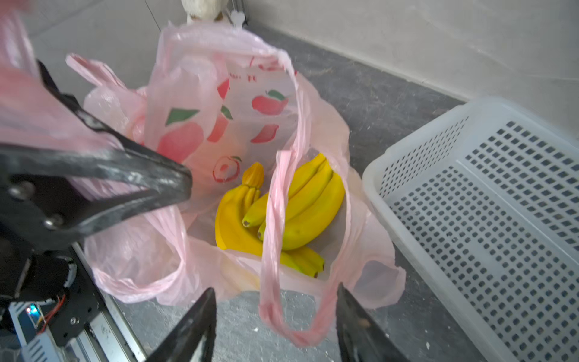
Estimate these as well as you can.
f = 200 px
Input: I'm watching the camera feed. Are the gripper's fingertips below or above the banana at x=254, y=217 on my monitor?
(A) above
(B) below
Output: (B)
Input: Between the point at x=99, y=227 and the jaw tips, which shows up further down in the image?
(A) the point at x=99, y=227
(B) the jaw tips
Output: (B)
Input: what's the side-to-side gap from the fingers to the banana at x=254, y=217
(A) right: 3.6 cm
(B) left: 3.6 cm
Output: (B)
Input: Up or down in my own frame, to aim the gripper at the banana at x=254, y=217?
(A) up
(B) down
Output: (B)
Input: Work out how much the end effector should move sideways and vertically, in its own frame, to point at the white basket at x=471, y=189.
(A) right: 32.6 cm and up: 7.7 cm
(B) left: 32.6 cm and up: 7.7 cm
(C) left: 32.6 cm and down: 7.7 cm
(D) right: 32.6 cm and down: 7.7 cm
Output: (D)
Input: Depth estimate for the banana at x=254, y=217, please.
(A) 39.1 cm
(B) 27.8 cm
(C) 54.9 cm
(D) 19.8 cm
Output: (B)
